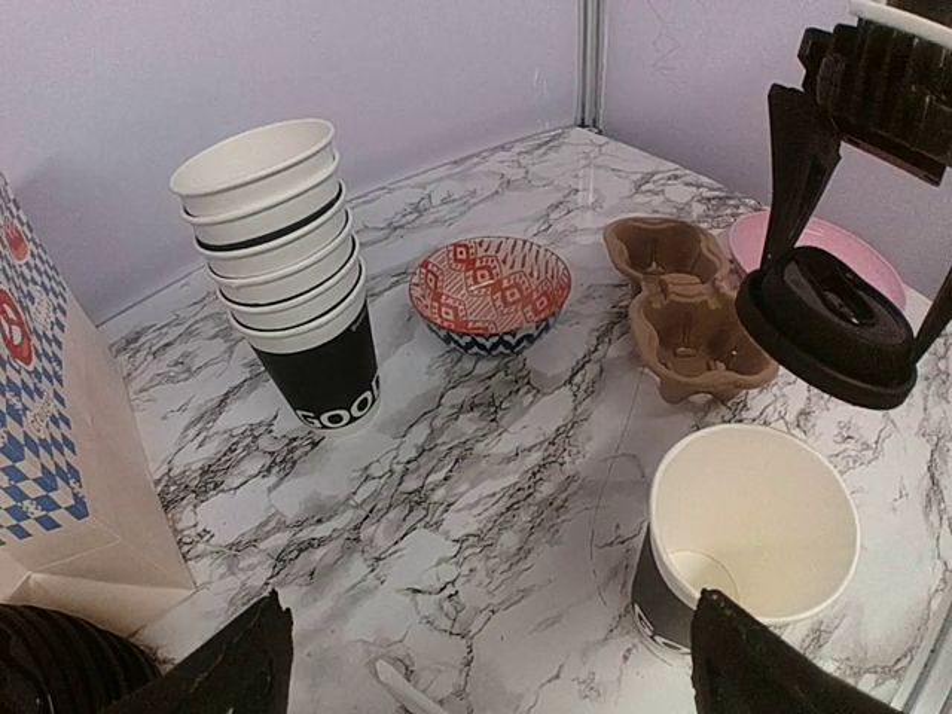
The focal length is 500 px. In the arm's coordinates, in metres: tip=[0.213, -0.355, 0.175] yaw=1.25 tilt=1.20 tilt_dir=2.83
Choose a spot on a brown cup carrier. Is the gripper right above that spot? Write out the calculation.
Brown cup carrier: at (692, 341)
Where the gripper would land: (501, 707)
Error right in the image ≈ 0.155 m
Error up in the image ≈ 0.247 m
Image right, in the arm's axes = (cos(yaw), sin(yaw)) = (cos(1.25), sin(1.25)) = (0.315, 0.949)
Image up, in the arm's axes = (-sin(yaw), cos(yaw)) = (-0.949, 0.315)
Move = error right × image right + error up × image up = 0.155 × (0.315, 0.949) + 0.247 × (-0.949, 0.315) = (-0.186, 0.225) m
New position = tip + move = (0.213, -0.355) + (-0.186, 0.225) = (0.027, -0.130) m
Length of the move = √((-0.186)² + 0.225²) = 0.292 m
Lined up (within 0.02 m)? 0.292 ≥ 0.02, so no
